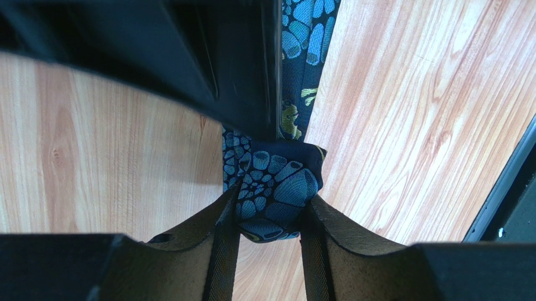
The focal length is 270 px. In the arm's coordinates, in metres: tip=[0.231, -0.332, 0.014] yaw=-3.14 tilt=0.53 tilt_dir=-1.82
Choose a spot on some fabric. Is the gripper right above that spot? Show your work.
Fabric: pixel (274, 169)
Spot straight below the gripper: (270, 187)
Offset right in the image ~ -0.002 m
Offset up in the image ~ 0.021 m
Image right, in the arm's axes = (cos(yaw), sin(yaw)) = (cos(-3.14), sin(-3.14)) = (-1.000, -0.002)
Image up, in the arm's axes = (-sin(yaw), cos(yaw)) = (0.002, -1.000)
Move = offset right * image right + offset up * image up = -0.002 * (-1.000, -0.002) + 0.021 * (0.002, -1.000) = (0.002, -0.021) m
New position = tip + move = (0.231, -0.332) + (0.002, -0.021) = (0.233, -0.353) m
Distance to move = sqrt(0.002**2 + (-0.021)**2) = 0.021 m
Lined up (within 0.02 m)? 0.021 >= 0.02, so no
